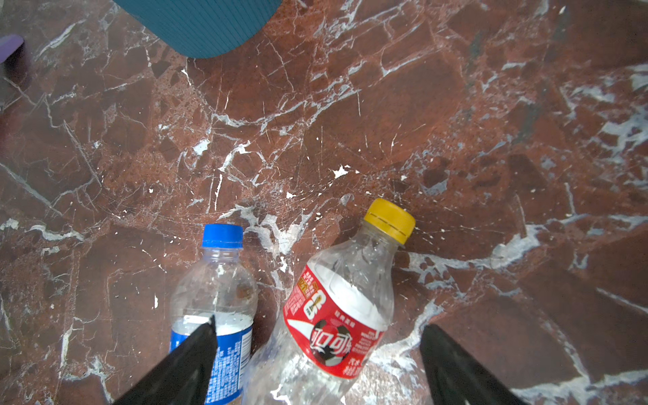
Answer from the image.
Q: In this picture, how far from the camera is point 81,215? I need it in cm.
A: 28.9
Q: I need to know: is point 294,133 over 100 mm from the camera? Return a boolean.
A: true
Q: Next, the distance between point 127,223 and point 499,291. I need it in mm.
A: 360
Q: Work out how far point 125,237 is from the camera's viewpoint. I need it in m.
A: 0.261
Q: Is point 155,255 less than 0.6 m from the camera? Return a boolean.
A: true
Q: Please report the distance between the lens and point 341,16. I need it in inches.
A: 8.7
